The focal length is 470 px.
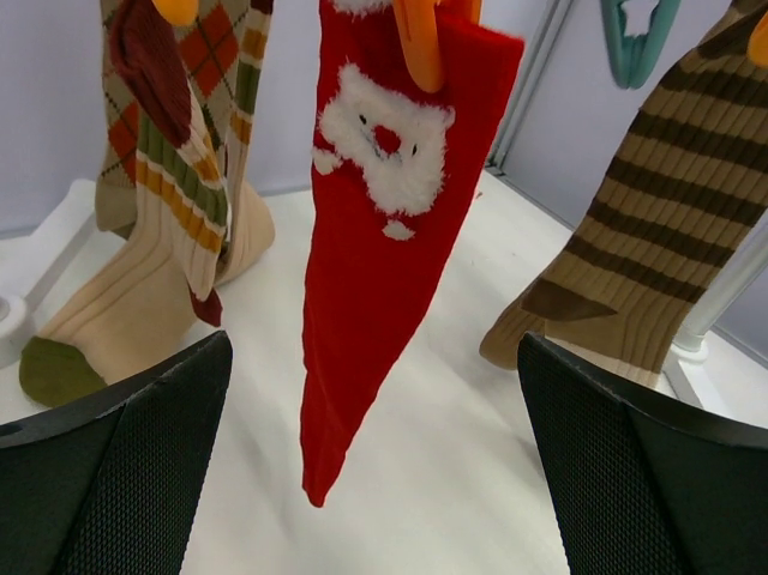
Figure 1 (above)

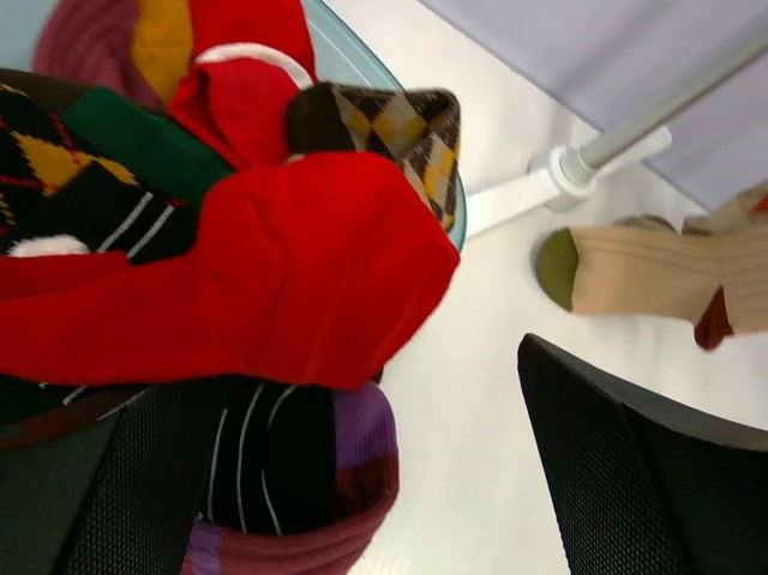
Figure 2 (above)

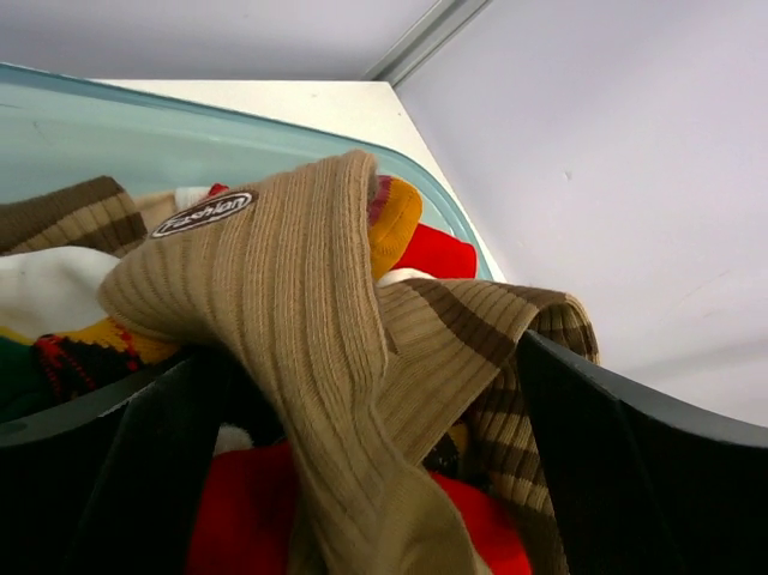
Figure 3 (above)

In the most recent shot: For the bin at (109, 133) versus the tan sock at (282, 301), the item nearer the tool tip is the tan sock.
